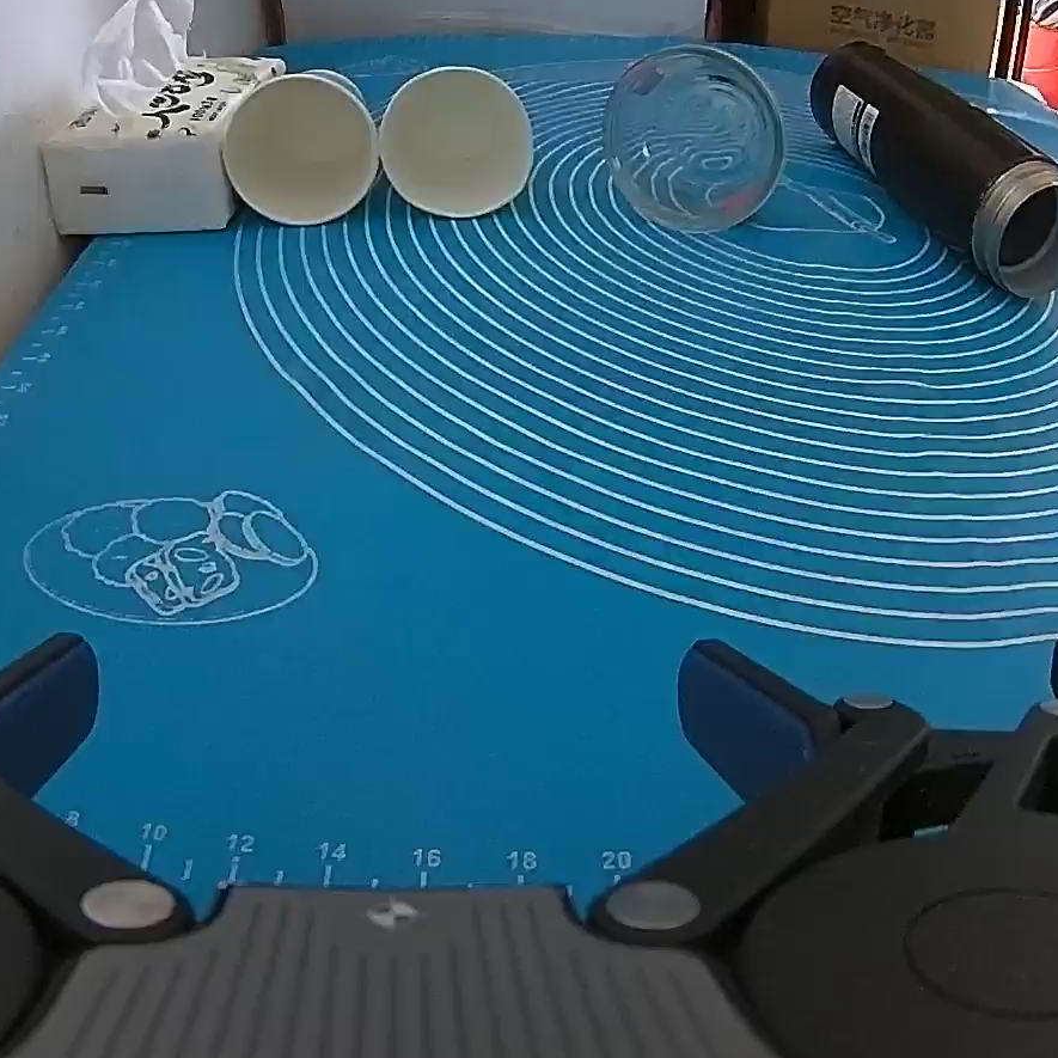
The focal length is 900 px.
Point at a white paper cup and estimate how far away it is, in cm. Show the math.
Location: (456, 134)
Opposite edges: (380, 142), (532, 142)
Size in the image = 532 - 380 = 152 px
True size ≈ 6.8 cm
Depth = focal length × true size / size in the image = 900 × 6.8 / 152 = 40.3 cm
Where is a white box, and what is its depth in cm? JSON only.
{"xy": [356, 0], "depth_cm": 69.2}
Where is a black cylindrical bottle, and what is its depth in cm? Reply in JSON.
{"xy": [961, 172], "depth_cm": 32.6}
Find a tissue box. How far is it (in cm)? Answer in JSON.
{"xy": [144, 172], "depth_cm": 38.7}
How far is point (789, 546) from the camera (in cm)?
23.0
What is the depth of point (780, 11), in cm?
69.5
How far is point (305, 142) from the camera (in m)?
0.385
